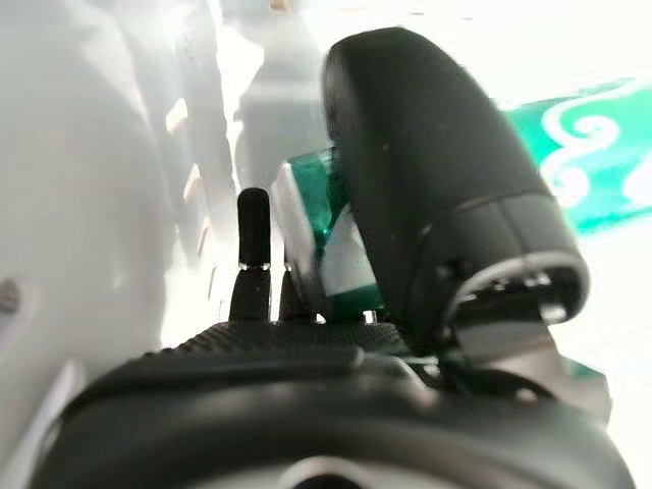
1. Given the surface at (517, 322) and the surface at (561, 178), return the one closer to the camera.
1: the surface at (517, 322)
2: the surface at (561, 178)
1
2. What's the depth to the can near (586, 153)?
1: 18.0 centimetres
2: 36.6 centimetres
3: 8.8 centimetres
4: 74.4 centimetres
3
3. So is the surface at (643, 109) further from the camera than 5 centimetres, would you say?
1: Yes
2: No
1
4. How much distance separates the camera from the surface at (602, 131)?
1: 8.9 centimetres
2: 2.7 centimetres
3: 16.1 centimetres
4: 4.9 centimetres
1
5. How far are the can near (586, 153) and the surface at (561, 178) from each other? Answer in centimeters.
1.0 centimetres.
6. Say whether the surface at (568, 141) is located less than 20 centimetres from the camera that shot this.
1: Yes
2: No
1
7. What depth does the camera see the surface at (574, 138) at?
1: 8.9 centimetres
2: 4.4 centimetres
1
